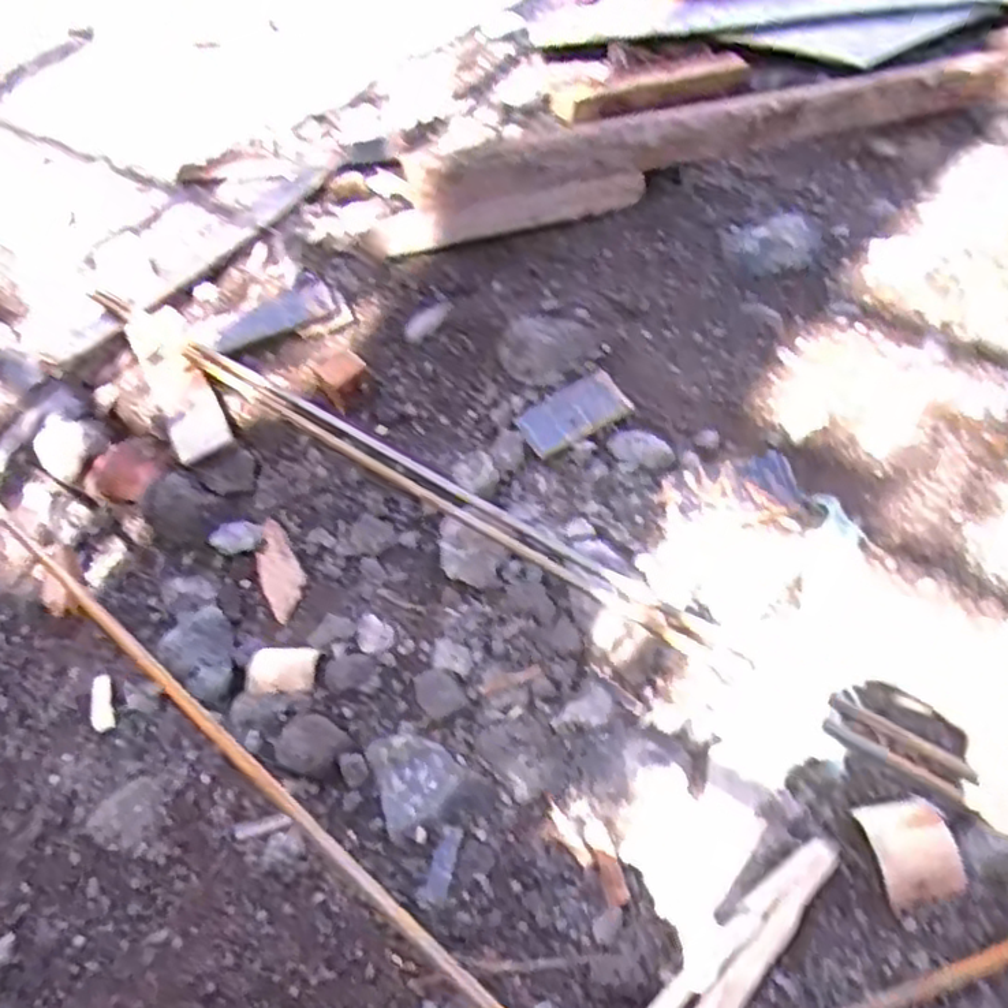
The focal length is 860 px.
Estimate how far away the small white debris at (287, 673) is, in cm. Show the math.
Edges: (245, 671), (316, 671)
Physical size ≈ 6.2 cm
Size in the image = 316 - 245 = 71 px
Depth = focal length × physical size / size in the image = 860 × 6.2 / 71 = 75.1 cm
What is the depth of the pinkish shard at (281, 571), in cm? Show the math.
Edges: (269, 519), (286, 624)
Physical size ≈ 10.3 cm
Size in the image = √((286 - 269)² + (624 - 519)²) = 106 px
Depth = focal length × physical size / size in the image = 860 × 10.3 / 106 = 83.6 cm
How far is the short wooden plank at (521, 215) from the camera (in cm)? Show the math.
Edges: (361, 243), (646, 181)
Physical size ≈ 36.0 cm
Size in the image = √((646 - 361)² + (243 - 181)²) = 292 px
Depth = focal length × physical size / size in the image = 860 × 36.0 / 292 = 106.0 cm
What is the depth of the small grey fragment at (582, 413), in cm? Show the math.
Edges: (524, 441), (619, 388)
Physical size ≈ 11.0 cm
Size in the image = √((619 - 524)² + (441 - 388)²) = 109 px
Depth = focal length × physical size / size in the image = 860 × 11.0 / 109 = 86.8 cm
